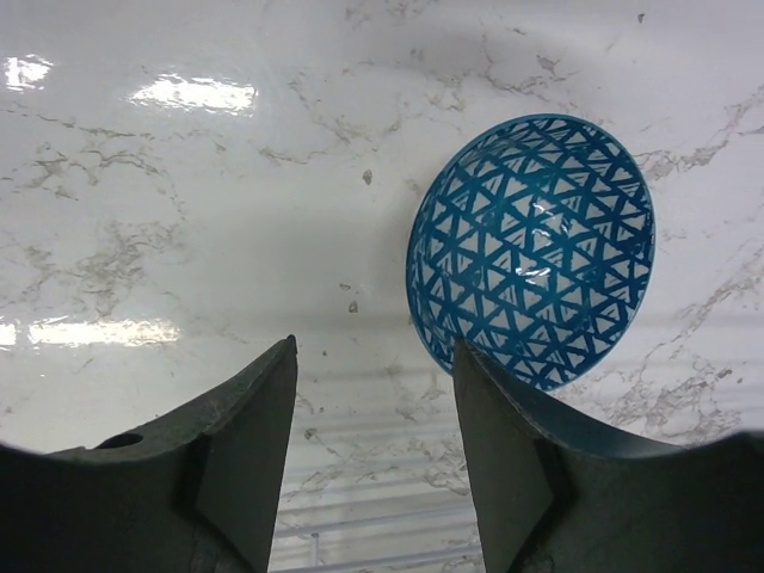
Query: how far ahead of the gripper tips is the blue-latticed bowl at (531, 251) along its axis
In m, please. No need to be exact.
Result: 0.08 m.
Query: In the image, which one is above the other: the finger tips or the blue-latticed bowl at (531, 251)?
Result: The blue-latticed bowl at (531, 251).
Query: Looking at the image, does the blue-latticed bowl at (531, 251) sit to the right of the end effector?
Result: Yes.
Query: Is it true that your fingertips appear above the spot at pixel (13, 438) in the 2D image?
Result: Yes.
